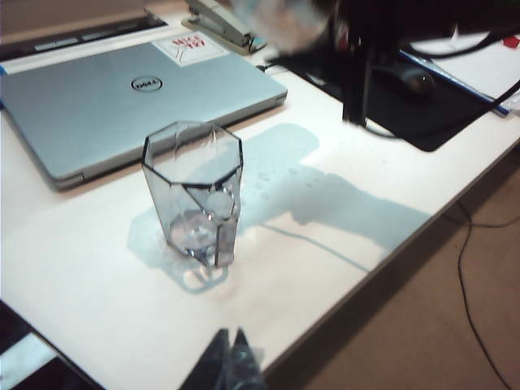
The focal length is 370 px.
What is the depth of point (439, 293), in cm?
121.0
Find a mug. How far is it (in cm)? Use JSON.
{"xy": [196, 190], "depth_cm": 26.3}
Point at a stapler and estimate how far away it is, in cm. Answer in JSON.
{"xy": [218, 20], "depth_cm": 63.2}
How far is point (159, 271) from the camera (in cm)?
32.8
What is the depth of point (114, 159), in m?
0.40
